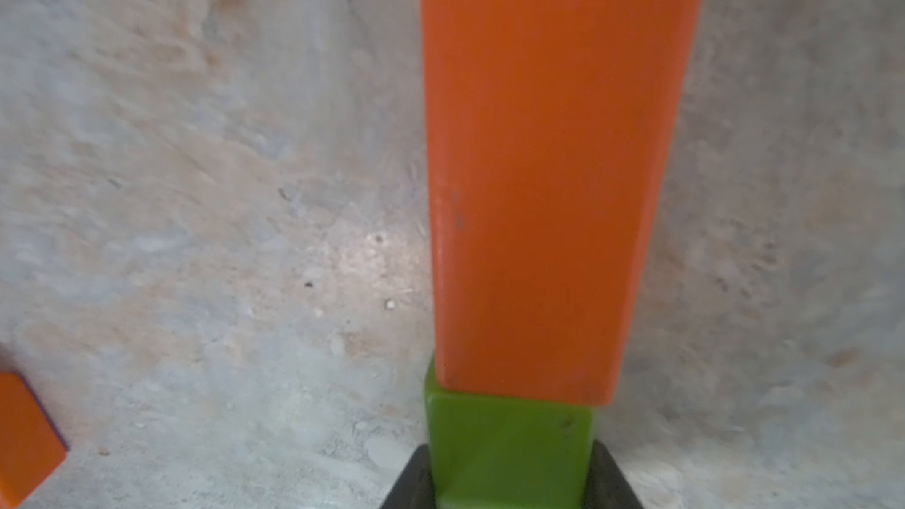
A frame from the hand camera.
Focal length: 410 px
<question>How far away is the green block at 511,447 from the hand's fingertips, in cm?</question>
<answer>Straight-line range from the fingertips to the green block at 511,447: 2.5 centimeters.</answer>
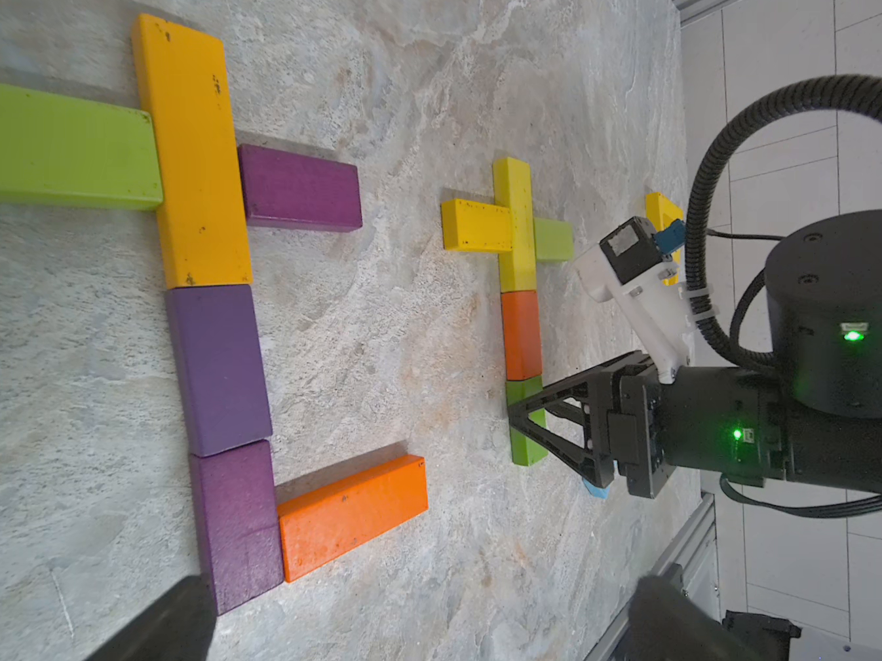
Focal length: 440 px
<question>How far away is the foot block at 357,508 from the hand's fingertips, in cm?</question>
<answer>Straight-line range from the fingertips to the foot block at 357,508: 12.4 centimeters.</answer>
